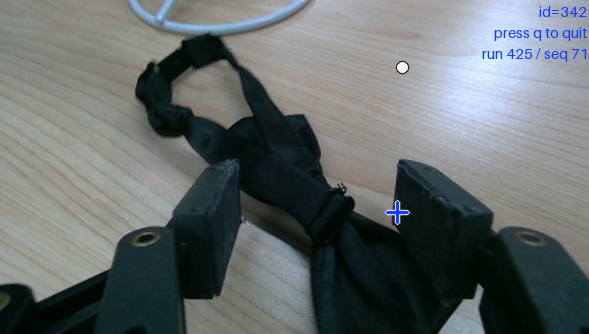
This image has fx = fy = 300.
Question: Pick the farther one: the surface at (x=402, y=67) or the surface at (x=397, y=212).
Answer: surface at (x=402, y=67)

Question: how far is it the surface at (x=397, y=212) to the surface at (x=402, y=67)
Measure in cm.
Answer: 9.9

